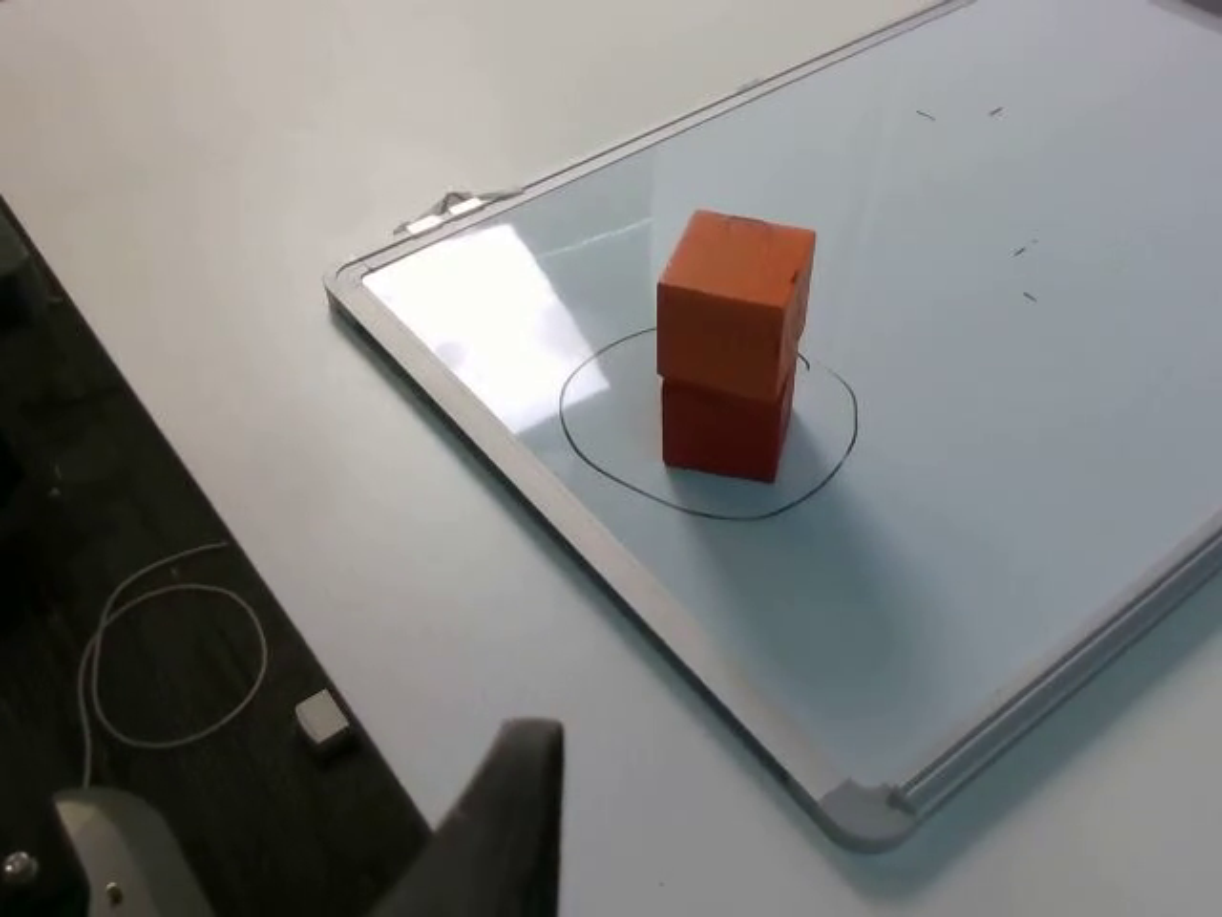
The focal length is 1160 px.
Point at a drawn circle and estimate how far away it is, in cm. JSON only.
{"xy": [608, 396], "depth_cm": 53.6}
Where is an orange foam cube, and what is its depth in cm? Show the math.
Location: (736, 277)
Edge pixels: (714, 388), (748, 220)
Size in pixels = sqrt((748 - 714)^2 + (388 - 220)^2) = 171 px
Physical size ≈ 6.6 cm
Depth = focal length * physical size / size in pixels = 1160 * 6.6 / 171 = 44.8 cm
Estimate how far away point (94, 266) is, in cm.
61.5
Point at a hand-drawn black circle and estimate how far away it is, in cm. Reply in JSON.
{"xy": [701, 514], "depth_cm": 48.5}
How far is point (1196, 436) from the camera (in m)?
0.51
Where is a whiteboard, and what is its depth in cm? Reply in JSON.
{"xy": [995, 497], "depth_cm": 48.9}
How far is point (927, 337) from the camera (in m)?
0.56
